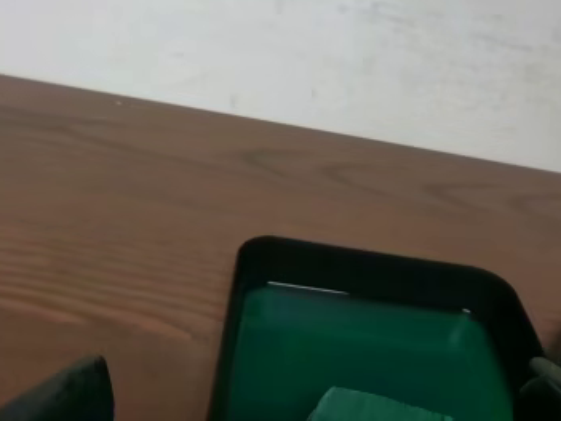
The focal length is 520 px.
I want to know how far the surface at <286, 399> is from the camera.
11.3 inches
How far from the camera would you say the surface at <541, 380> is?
3.3 inches
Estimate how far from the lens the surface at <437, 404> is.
11.7 inches
